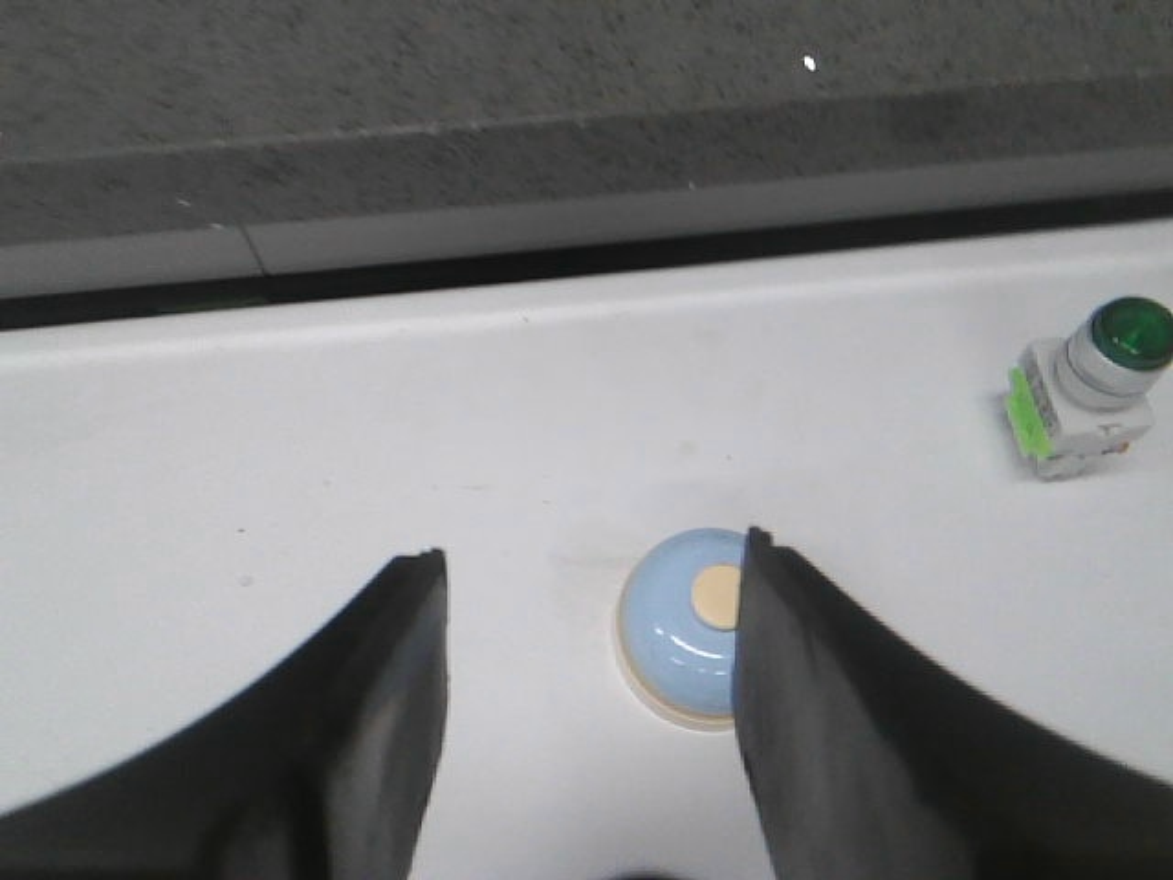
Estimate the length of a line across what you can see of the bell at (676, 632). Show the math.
Real span ≈ 5.8 cm
Edge pixels: (670, 719), (683, 532)
Span in the image = √((683 − 670)² + (719 − 532)²) = 187 px
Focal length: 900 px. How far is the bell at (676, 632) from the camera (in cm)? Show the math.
Depth = focal length × real span / span in the image = 900 × 5.8 / 187 = 27.9 cm
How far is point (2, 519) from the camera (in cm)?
32.7
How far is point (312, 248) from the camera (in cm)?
35.4
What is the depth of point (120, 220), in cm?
30.9
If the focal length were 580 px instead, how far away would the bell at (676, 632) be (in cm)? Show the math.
Depth = focal length × real span / span in the image = 580 × 5.8 / 187 = 18.0 cm
